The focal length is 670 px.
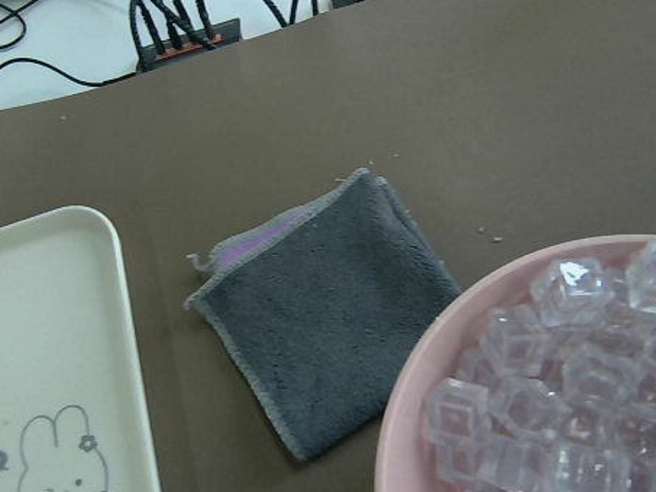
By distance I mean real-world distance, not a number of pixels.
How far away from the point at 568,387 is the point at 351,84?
9.20 inches

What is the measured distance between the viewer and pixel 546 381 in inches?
11.66

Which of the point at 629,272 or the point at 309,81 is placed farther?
the point at 309,81

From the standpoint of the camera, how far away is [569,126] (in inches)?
15.63

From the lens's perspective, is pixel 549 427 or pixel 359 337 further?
pixel 359 337

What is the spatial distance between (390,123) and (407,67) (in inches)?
1.68

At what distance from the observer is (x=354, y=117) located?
423 millimetres

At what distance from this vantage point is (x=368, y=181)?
0.389 m

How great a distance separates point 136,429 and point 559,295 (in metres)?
0.233

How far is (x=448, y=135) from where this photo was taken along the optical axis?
0.408 m

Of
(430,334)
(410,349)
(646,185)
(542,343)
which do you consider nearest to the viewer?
(430,334)

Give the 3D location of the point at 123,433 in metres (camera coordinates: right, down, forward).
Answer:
(-0.114, 0.104, 0.370)

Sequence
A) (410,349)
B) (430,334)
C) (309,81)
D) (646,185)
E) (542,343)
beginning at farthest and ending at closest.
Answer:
(309,81) > (646,185) > (410,349) > (542,343) > (430,334)

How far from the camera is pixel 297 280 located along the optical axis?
378 mm

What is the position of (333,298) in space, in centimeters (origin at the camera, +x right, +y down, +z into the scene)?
(0.3, 2.9, 37.1)

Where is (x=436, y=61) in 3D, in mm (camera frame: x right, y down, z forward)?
(69, -118, 429)

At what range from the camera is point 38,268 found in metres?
0.419

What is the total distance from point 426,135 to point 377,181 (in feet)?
0.150

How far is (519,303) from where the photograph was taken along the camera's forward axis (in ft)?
0.929

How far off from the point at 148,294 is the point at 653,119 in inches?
12.32

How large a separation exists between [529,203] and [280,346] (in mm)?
162

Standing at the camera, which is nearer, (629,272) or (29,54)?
(629,272)

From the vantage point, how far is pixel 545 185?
0.386m
